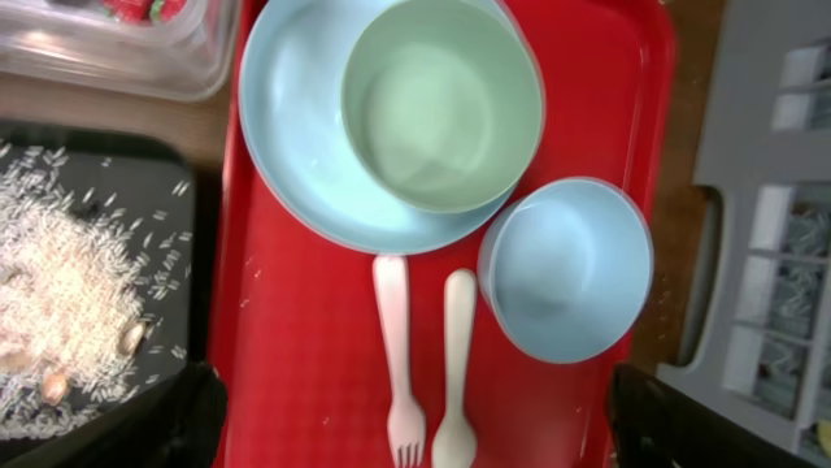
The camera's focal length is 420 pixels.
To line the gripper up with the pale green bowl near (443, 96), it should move 1.9 cm right and 3.2 cm up.
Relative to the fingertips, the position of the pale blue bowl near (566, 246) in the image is higher.
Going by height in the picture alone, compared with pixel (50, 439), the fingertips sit higher.
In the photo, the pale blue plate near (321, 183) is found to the left of the gripper.
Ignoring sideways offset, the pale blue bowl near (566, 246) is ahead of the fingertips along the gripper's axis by 20.7 cm.
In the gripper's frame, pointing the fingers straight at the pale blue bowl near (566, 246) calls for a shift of 11.2 cm right and 7.2 cm down.
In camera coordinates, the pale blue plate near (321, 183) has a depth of 26.6 cm.
